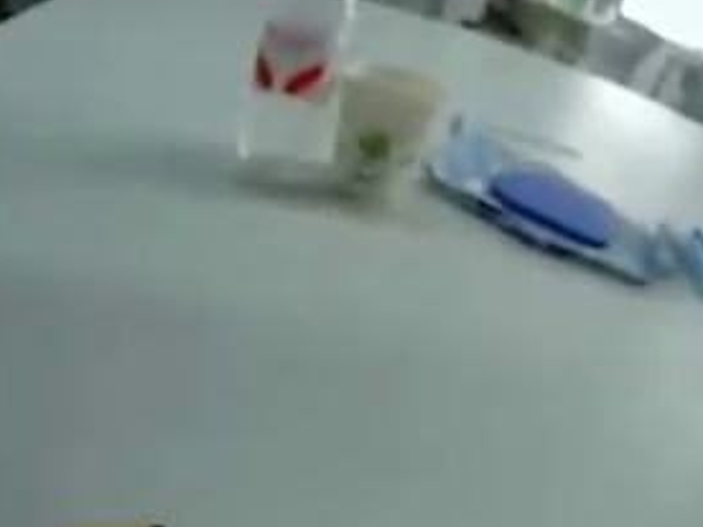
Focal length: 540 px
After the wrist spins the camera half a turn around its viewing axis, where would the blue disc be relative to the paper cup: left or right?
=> Left.
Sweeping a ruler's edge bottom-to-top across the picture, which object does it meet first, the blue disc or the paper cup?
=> The blue disc.
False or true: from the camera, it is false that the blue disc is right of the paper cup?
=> False.
